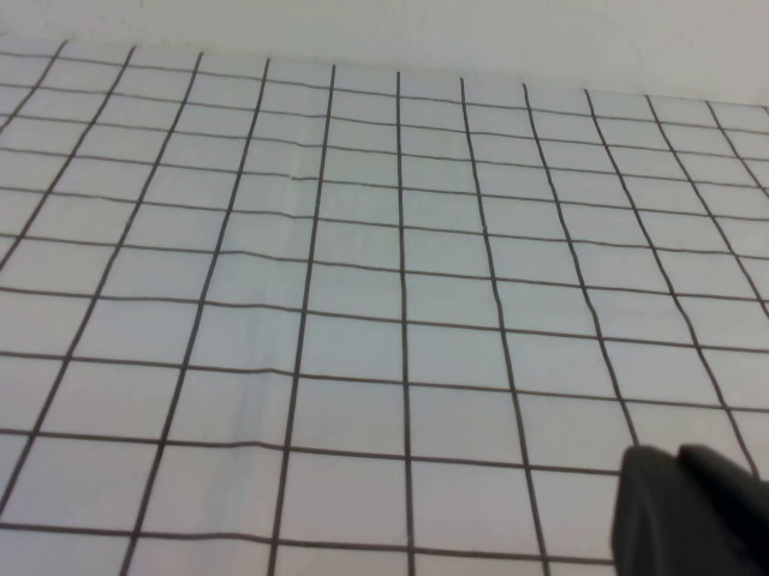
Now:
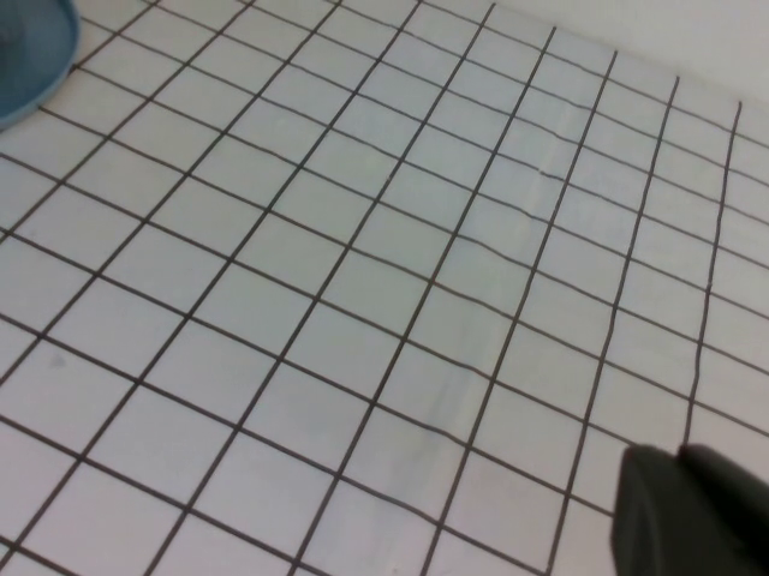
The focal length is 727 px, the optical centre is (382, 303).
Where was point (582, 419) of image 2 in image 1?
[401, 381]
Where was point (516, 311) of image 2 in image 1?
[302, 303]
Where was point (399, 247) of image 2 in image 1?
[156, 281]
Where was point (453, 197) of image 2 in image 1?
[206, 221]
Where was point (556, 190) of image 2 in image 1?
[313, 188]
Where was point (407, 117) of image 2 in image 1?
[136, 163]
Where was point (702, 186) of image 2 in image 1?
[450, 152]
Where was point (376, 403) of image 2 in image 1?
[166, 442]
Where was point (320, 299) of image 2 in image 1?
[72, 357]
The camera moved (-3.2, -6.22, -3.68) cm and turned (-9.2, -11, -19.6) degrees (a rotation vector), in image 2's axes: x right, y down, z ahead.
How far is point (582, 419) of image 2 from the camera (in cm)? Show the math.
Same point in image 1: (401, 381)
Lens distortion: small
Corrected for the turn = (401, 381) rotated by (9.2, 11, 19.6) degrees = (532, 292)
Disparity in y = 292 - 419 = -127 px
Pixels from centre = 292 - 303 = -11 px
Depth = (focal length * move down - pixels from centre * move ahead) / disparity = (727 * (-6.22) - (-11) * (-3.68)) / (-127) = (-4521.94 - 40.48) / (-127) = -4562.42 / (-127) = 35.9 cm
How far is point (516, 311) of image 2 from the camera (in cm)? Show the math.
Same point in image 1: (302, 303)
Lens distortion: small
Corrected for the turn = (302, 303) rotated by (9.2, 11, 19.6) degrees = (464, 184)
Disparity in y = 184 - 311 = -127 px
Pixels from centre = 184 - 303 = -119 px
Depth = (focal length * move down - pixels from centre * move ahead) / disparity = (727 * (-6.22) - (-119) * (-3.68)) / (-127) = (-4521.94 - 437.92) / (-127) = -4959.86 / (-127) = 39.1 cm
